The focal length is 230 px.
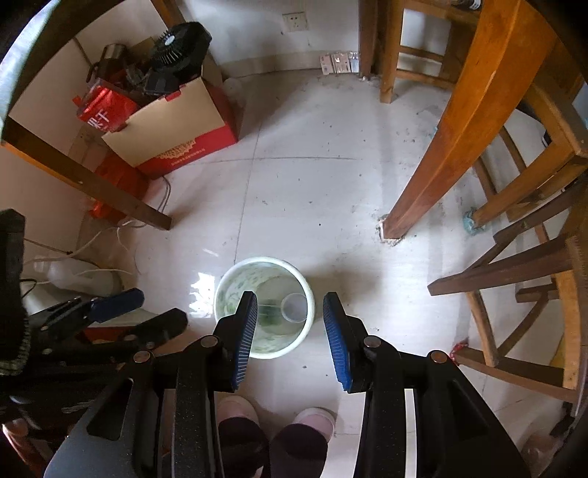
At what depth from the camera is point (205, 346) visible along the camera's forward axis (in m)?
0.07

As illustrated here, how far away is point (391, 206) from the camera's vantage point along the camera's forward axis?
547 millimetres

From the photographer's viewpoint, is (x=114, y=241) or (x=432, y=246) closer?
(x=432, y=246)

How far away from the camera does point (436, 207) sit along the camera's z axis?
52.4cm

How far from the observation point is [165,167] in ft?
2.27

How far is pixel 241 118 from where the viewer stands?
71.8 cm

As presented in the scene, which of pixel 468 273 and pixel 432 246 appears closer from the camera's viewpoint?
pixel 468 273

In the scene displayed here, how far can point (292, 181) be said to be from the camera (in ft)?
2.02

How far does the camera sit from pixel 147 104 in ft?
1.43

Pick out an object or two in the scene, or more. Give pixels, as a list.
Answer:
- clear plastic cup (295, 306)

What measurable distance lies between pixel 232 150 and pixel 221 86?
24.0 cm

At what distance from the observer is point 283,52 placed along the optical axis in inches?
26.44

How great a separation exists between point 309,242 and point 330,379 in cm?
34.9

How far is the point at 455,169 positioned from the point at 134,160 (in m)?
0.83

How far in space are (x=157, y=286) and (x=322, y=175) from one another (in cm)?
59.8

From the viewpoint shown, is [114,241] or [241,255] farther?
[114,241]

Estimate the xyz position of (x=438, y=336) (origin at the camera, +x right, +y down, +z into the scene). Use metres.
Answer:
(0.382, 0.237, 0.445)

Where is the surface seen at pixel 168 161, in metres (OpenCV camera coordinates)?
(-0.408, -0.278, 0.665)
